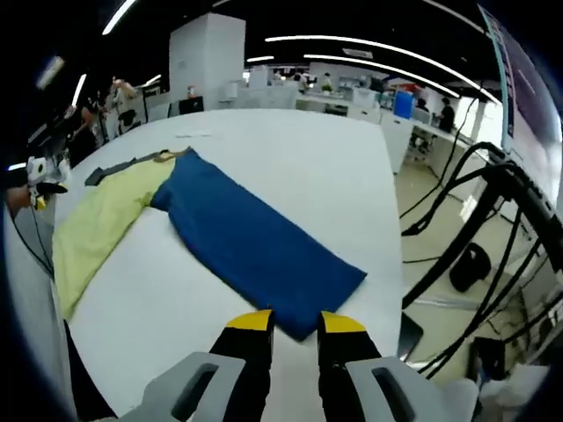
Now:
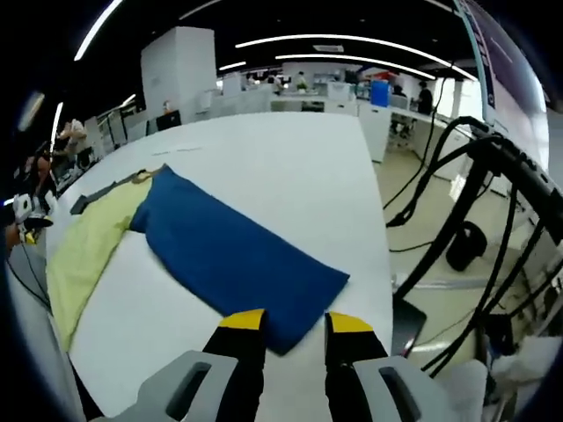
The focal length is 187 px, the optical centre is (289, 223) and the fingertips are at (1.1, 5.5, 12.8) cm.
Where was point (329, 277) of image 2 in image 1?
[346, 273]
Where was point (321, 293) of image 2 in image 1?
[337, 288]
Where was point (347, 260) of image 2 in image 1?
[365, 260]
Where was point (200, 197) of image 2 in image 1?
[224, 183]
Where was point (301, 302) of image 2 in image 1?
[320, 294]
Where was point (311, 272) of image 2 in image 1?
[329, 267]
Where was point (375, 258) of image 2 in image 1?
[389, 261]
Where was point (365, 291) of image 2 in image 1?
[379, 291]
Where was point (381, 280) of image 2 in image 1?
[394, 283]
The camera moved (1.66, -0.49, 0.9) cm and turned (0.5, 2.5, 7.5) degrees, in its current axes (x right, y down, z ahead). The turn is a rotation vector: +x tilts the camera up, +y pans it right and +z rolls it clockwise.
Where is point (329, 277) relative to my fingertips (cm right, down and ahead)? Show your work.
Same point in image 1: (346, 273)
Lens distortion: too large to triangulate
Depth by eye ≈ 14.5 cm
Right of the camera ≈ 3.3 cm
Down from the camera ≈ 4.4 cm
From the fingertips = (right, down, depth) − fingertips = (3.3, 4.4, 14.5) − (1.1, 5.5, 12.8) = (2.2, -1.1, 1.7) cm
Between the fingers? no
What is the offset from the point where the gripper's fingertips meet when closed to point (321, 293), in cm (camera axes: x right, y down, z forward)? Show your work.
Same point in image 1: (337, 288)
Lens distortion: too large to triangulate
Depth by eye ≈ 13.4 cm
Right of the camera ≈ 2.5 cm
Down from the camera ≈ 5.3 cm
From the fingertips = (right, down, depth) − fingertips = (2.5, 5.3, 13.4) − (1.1, 5.5, 12.8) = (1.4, -0.2, 0.6) cm
Between the fingers? maybe
